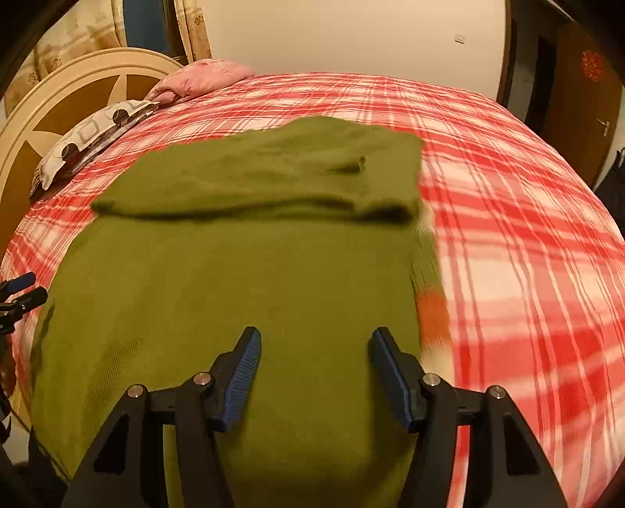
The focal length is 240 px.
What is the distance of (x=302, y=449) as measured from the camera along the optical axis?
0.083m

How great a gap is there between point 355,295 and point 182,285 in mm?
114

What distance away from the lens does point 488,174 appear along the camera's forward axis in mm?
233

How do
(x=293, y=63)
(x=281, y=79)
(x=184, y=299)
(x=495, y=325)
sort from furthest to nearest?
(x=293, y=63) > (x=281, y=79) > (x=184, y=299) > (x=495, y=325)

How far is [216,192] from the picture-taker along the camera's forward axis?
0.647 ft

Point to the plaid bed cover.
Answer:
(508, 235)

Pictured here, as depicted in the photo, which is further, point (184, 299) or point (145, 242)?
point (145, 242)

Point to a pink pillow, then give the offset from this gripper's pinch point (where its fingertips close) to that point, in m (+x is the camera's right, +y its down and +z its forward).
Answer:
[203, 78], offset (-0.509, -0.906, 0.621)

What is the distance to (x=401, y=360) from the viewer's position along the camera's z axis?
8.2 cm

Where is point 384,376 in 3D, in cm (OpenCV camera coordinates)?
(2.8, 4.4, 8.7)

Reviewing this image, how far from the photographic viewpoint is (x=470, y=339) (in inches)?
4.27

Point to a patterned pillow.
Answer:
(90, 137)

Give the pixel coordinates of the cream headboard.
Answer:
(59,102)

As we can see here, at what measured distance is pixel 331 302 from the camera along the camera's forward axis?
130 mm

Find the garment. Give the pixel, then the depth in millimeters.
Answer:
(254, 274), 146 millimeters

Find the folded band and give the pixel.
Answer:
[274, 172]

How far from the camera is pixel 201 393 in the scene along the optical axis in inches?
2.45

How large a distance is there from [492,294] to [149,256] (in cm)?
26.0

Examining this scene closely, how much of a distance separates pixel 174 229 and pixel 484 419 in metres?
0.238

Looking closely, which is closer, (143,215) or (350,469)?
(350,469)

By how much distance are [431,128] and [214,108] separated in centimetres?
53.4

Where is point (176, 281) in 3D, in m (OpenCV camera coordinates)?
(-0.097, 0.009, 0.149)

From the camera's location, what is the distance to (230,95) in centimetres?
60.6
